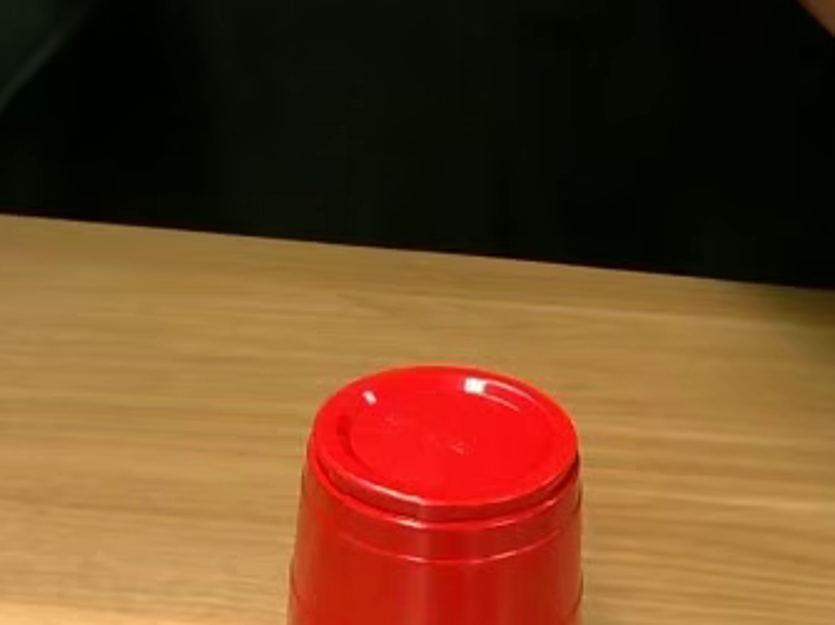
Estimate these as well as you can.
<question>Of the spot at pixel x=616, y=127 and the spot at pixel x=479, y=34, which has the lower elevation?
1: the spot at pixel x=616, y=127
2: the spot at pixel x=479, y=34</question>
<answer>1: the spot at pixel x=616, y=127</answer>
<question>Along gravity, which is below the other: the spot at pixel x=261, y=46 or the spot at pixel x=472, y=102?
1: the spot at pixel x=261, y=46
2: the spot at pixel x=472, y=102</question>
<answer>2: the spot at pixel x=472, y=102</answer>
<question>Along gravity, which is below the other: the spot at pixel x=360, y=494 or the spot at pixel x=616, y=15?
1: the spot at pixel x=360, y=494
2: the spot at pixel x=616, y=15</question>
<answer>1: the spot at pixel x=360, y=494</answer>
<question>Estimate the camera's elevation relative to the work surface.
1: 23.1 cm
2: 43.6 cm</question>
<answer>1: 23.1 cm</answer>
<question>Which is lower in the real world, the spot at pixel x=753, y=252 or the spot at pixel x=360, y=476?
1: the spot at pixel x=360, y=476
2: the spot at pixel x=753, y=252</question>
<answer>2: the spot at pixel x=753, y=252</answer>
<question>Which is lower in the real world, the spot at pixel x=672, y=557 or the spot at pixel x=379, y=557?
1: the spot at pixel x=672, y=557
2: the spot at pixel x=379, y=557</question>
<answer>1: the spot at pixel x=672, y=557</answer>
